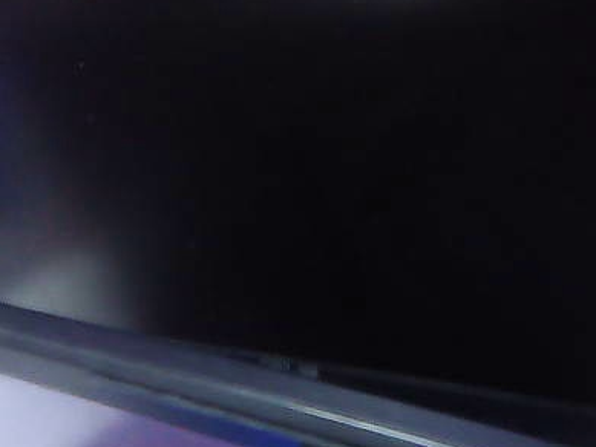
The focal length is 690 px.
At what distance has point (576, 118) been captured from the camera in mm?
177

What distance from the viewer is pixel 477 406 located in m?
0.256

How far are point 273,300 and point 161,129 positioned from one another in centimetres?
7.7

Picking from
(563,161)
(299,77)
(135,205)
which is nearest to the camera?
(563,161)

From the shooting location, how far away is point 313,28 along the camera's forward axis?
0.656 ft

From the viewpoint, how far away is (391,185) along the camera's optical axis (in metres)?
0.217

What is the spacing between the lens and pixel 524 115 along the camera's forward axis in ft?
0.602

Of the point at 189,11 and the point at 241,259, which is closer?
the point at 189,11

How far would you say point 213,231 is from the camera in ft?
0.877

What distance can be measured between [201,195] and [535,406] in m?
0.142

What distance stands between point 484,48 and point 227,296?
5.98 inches

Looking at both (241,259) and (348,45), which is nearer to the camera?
(348,45)

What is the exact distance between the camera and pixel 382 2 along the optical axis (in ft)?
0.609

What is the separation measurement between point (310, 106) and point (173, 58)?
0.049 meters

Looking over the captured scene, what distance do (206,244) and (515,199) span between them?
0.409ft

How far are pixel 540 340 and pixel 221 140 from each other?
0.126 meters

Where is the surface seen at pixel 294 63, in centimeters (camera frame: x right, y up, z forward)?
(-0.1, 4.8, 20.9)

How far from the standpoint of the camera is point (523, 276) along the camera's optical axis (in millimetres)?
213

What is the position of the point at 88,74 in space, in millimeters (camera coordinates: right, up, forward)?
(-73, 52, 252)

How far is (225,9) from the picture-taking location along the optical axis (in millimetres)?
211

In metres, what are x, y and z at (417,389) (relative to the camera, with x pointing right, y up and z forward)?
(0.046, -0.064, 0.265)

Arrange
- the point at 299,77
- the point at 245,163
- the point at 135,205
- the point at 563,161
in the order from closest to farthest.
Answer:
the point at 563,161, the point at 299,77, the point at 245,163, the point at 135,205

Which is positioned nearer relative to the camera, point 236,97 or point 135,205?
point 236,97
